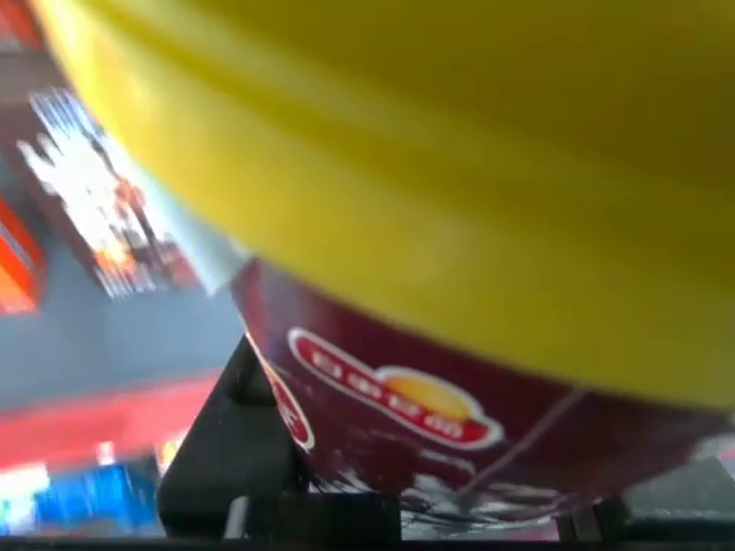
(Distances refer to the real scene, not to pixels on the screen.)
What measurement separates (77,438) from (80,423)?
1.1 cm

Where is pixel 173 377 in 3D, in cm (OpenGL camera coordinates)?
(-11.3, -5.9, -29.8)

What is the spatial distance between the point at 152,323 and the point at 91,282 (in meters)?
0.06

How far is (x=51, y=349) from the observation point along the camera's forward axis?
0.31 meters

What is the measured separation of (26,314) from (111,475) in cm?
32.2

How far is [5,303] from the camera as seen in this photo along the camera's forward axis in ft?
1.03

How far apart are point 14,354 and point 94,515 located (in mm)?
341

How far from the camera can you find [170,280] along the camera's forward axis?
32.4cm

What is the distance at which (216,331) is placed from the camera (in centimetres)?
31.6

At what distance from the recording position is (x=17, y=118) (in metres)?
0.22

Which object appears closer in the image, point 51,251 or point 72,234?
point 72,234

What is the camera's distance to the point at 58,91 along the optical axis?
21.5 centimetres

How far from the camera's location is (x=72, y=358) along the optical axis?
0.30m

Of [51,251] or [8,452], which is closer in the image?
[8,452]

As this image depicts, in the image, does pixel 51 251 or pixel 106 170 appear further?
pixel 51 251

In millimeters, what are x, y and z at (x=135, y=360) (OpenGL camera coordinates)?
(-137, -50, -303)

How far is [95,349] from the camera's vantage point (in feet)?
1.01

